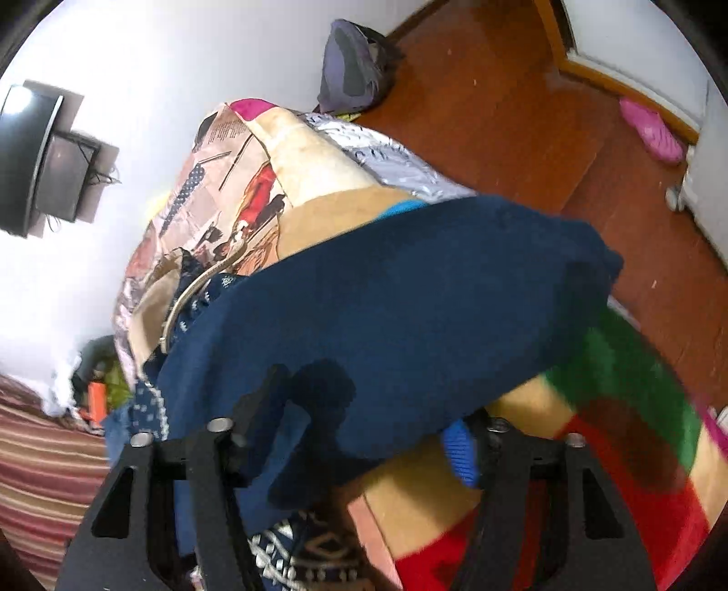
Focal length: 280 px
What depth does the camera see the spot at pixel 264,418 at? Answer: Around 7.9 centimeters.
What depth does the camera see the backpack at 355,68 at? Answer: Around 87.1 centimeters.
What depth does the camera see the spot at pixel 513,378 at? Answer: Around 9.0 centimeters.
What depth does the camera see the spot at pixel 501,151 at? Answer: Around 66.1 centimeters.
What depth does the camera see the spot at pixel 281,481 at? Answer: Around 9.8 centimeters.
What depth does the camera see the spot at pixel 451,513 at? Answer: Around 8.2 centimeters.
